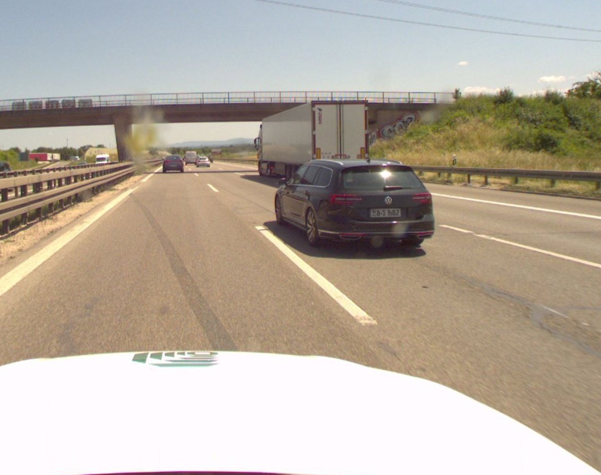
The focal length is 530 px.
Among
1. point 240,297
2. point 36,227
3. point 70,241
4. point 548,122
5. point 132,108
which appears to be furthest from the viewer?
point 132,108

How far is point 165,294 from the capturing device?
5.95 meters

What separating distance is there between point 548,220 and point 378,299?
27.9 feet

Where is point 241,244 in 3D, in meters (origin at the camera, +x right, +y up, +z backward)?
(-1.09, -0.13, -9.34)

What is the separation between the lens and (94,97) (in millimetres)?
44269

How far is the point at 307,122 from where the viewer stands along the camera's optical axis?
83.2ft

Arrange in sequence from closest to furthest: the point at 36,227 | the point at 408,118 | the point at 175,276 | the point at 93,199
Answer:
the point at 175,276 < the point at 36,227 < the point at 93,199 < the point at 408,118

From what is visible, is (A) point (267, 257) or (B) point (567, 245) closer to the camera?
(A) point (267, 257)

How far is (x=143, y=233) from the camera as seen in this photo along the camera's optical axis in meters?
10.4

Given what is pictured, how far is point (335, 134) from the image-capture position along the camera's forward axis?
2381cm

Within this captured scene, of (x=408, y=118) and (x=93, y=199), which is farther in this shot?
(x=408, y=118)

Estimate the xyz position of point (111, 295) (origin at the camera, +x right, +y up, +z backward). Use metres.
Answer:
(-2.13, -0.67, -5.77)

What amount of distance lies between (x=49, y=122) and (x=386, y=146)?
30507 mm

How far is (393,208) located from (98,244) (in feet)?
16.9

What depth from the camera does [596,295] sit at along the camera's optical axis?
666 cm

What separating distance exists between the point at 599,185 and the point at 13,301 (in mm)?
18818

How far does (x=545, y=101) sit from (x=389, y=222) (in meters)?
49.7

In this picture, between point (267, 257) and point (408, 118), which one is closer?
point (267, 257)

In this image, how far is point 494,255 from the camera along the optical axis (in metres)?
8.89

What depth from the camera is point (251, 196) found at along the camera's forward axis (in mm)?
20162

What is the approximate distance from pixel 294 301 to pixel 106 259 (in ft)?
11.1

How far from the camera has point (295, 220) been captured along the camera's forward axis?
1033cm

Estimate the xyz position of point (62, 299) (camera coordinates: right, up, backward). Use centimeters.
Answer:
(-264, -71, -555)
